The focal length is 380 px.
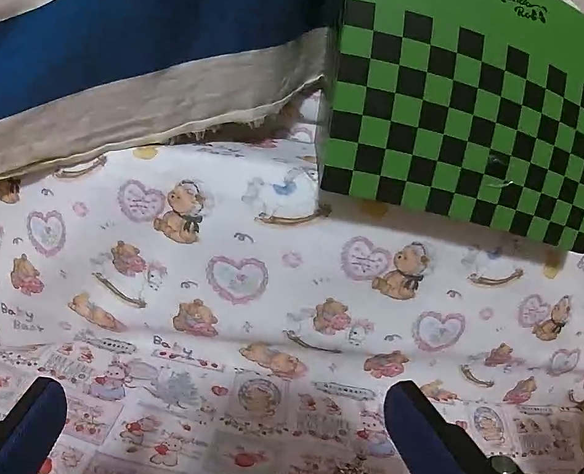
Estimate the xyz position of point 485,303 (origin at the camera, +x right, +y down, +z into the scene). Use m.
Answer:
(0.126, 0.039, 0.217)

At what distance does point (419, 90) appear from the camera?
15.4 cm

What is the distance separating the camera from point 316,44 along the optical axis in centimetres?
25.2

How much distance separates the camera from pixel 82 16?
14.9cm

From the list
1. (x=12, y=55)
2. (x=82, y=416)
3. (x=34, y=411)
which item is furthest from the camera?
(x=82, y=416)

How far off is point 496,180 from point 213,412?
0.671 feet

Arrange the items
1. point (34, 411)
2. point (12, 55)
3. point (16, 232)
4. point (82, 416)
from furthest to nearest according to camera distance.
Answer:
point (16, 232), point (82, 416), point (12, 55), point (34, 411)

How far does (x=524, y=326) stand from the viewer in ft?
0.728

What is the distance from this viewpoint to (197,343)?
242 mm

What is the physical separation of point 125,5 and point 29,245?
17.0cm

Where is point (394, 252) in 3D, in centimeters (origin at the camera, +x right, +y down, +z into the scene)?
(5.8, 0.8, 20.8)

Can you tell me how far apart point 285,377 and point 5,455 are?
0.687ft

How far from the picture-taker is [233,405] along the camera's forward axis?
21.5 cm

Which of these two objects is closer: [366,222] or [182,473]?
[182,473]

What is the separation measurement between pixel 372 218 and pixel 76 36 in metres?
0.185

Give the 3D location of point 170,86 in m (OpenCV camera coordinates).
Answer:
(-0.064, -0.086, 0.192)

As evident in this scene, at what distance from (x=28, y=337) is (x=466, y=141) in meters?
0.331

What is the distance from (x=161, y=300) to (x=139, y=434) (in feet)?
0.283

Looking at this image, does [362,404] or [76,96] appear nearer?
[76,96]

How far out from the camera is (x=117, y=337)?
246 mm

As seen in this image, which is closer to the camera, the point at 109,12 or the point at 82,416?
the point at 109,12

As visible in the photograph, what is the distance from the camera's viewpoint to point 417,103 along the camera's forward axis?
0.157 meters

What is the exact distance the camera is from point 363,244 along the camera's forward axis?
20.6 centimetres
